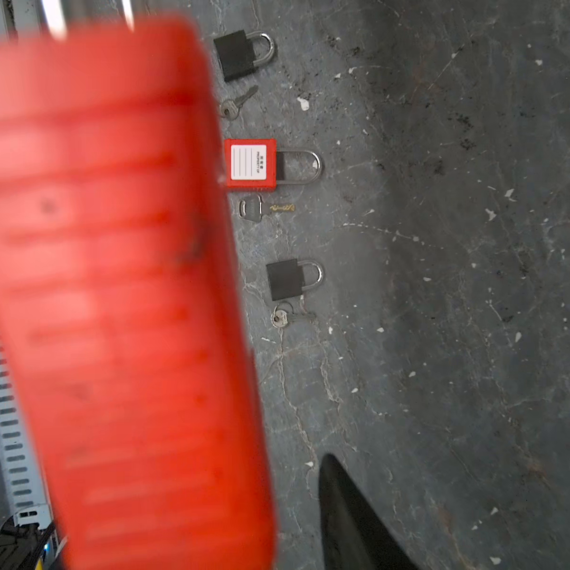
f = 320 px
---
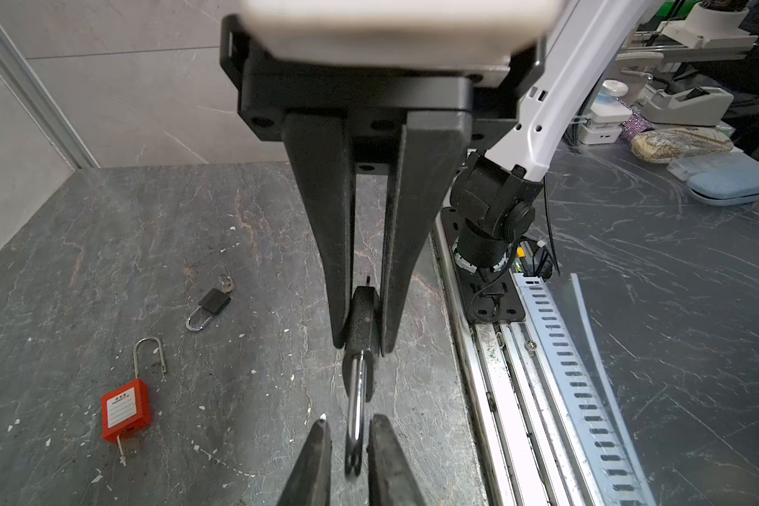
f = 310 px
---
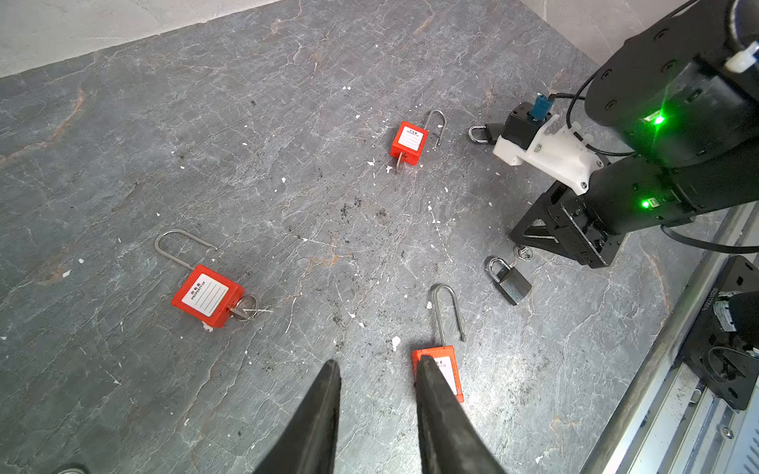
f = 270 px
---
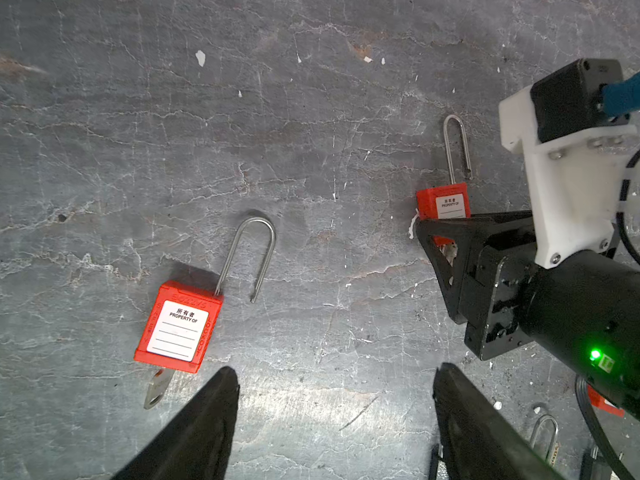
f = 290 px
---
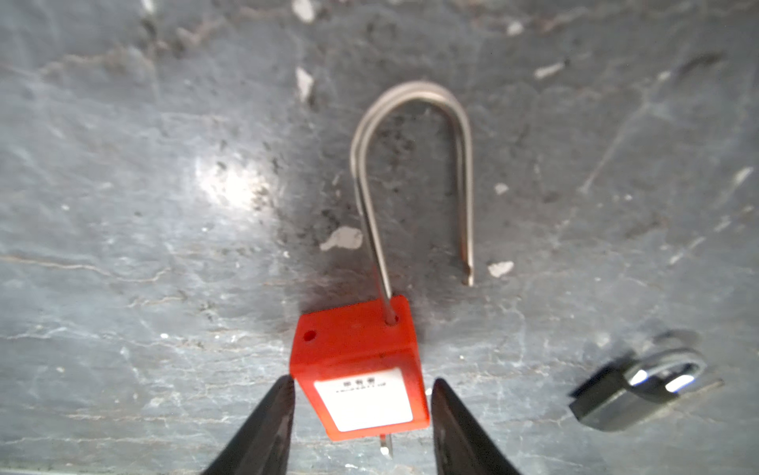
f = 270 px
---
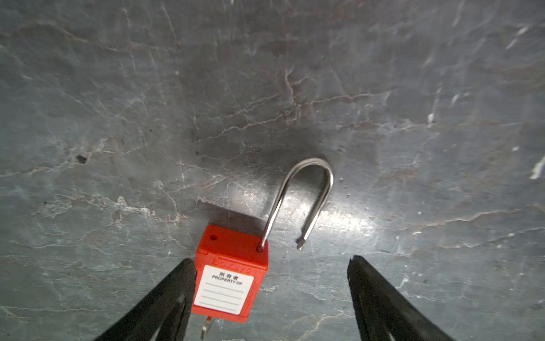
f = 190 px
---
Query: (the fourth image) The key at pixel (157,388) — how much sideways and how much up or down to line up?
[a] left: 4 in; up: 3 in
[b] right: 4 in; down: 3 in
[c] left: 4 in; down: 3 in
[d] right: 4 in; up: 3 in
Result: [c] left: 4 in; down: 3 in
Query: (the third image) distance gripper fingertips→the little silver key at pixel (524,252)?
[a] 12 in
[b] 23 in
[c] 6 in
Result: [a] 12 in
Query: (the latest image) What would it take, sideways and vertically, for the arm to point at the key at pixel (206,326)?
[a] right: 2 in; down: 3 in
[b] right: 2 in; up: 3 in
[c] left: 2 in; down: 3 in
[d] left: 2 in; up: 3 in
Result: [c] left: 2 in; down: 3 in
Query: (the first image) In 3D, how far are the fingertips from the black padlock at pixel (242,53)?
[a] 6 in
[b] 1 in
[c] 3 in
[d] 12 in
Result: [d] 12 in
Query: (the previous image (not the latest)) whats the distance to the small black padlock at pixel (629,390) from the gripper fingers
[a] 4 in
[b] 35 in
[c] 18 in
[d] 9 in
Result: [a] 4 in
